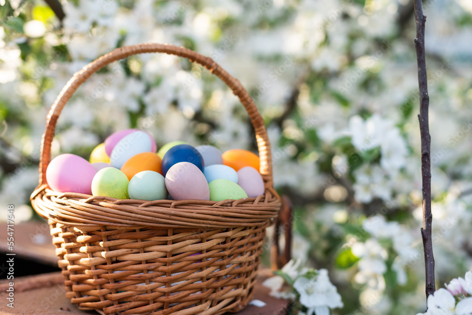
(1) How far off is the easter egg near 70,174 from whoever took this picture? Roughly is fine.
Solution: 45 centimetres
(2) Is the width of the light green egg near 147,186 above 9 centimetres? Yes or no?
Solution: No
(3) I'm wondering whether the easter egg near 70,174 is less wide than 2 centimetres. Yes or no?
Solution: No
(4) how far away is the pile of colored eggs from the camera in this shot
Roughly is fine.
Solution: 48 centimetres
